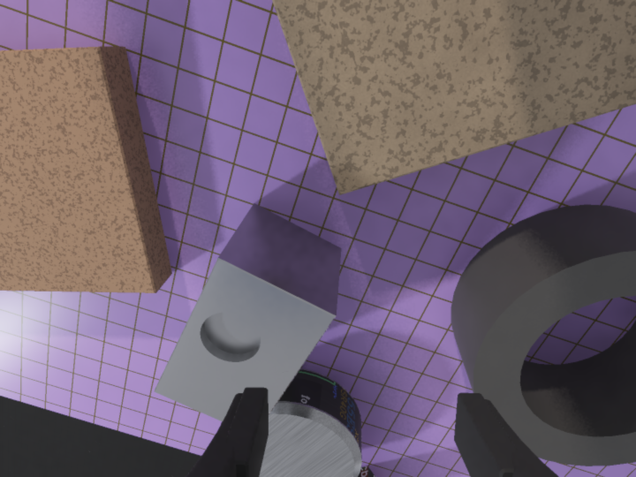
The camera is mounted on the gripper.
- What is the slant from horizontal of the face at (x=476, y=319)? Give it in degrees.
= 90
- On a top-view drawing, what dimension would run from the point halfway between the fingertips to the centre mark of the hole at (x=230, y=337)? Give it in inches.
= 2.1
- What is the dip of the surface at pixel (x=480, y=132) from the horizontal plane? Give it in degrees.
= 0
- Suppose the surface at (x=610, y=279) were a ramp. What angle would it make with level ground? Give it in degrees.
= 0
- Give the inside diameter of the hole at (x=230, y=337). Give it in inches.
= 1.0
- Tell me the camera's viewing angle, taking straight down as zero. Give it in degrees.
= 25
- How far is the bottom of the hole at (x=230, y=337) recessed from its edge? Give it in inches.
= 0.2
